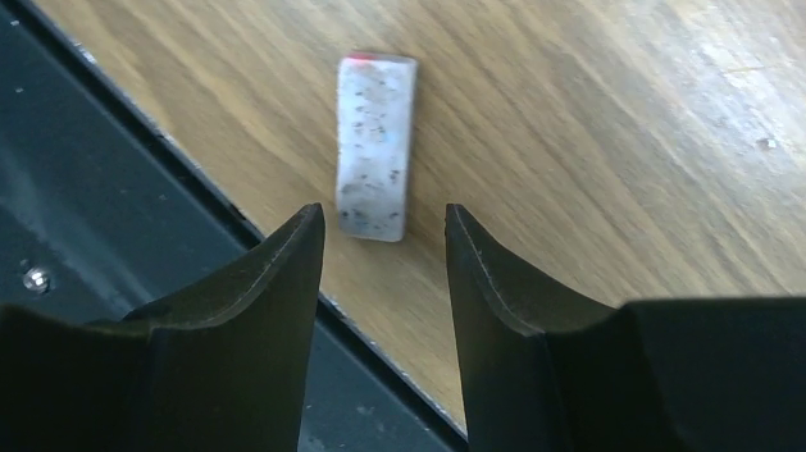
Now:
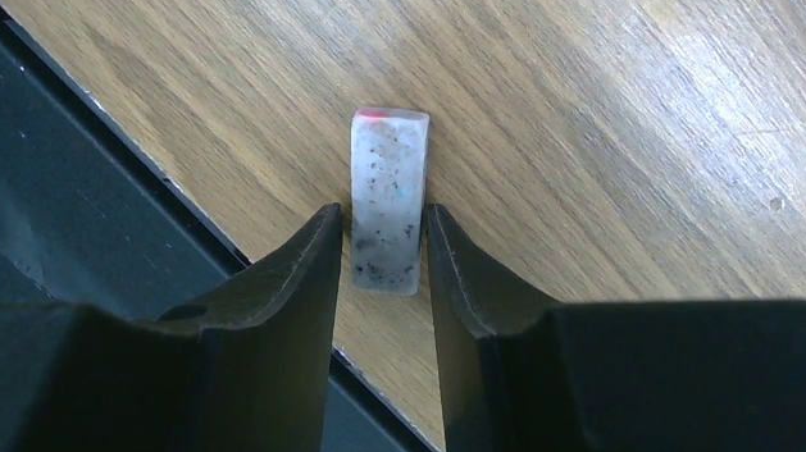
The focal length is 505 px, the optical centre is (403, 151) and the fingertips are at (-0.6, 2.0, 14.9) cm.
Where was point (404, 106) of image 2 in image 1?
[387, 51]
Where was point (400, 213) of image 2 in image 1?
[385, 157]
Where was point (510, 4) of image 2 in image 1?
out of view
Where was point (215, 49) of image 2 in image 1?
out of view
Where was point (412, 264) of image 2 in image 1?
[397, 211]
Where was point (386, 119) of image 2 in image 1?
[373, 62]
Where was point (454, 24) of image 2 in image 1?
out of view
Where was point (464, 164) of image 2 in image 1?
[448, 109]
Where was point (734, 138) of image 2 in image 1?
[721, 77]
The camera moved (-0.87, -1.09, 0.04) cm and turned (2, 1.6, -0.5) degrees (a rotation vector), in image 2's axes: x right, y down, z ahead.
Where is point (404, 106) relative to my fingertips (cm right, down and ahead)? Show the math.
In image 1: (387, 51)
Lens distortion: small
With the camera's turn undone = (387, 51) rotated by (-2, -1.6, 0.5) degrees = (374, 69)
Parallax in y = 69 - 106 = -37 px
Pixels from centre = 69 - 151 = -82 px
Depth = (focal length · move down - pixels from centre · move ahead) / parallax = (505 · (-1.09) - (-82) · 0.04) / (-37) = (-550.45 - (-3.28)) / (-37) = -547.17 / (-37) = 14.8 cm
Right of the camera = (x - centre x) · depth / focal length = (404 - 403) · 14.8 / 505 = 0.0 cm
Down from the camera = (y - centre y) · depth / focal length = (106 - 151) · 14.8 / 505 = -1.3 cm
Offset = (right, down, depth) - fingertips = (0.0, -1.3, 14.8) - (-0.6, 2.0, 14.9) = (0.6, -3.3, -0.1) cm
Between the fingers? no
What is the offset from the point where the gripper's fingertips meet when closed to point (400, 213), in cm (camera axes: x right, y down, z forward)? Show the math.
In image 1: (385, 157)
Lens distortion: small
With the camera's turn undone = (385, 157) rotated by (-2, -1.6, 0.5) degrees = (371, 174)
Parallax in y = 174 - 213 = -39 px
Pixels from centre = 174 - 151 = 23 px
Depth = (focal length · move down - pixels from centre · move ahead) / parallax = (505 · (-1.09) - 23 · 0.04) / (-39) = (-550.45 - 0.92) / (-39) = -551.37 / (-39) = 14.1 cm
Right of the camera = (x - centre x) · depth / focal length = (400 - 403) · 14.1 / 505 = -0.1 cm
Down from the camera = (y - centre y) · depth / focal length = (213 - 151) · 14.1 / 505 = 1.7 cm
Offset = (right, down, depth) - fingertips = (-0.1, 1.7, 14.1) - (-0.6, 2.0, 14.9) = (0.5, -0.3, -0.8) cm
Between the fingers? yes
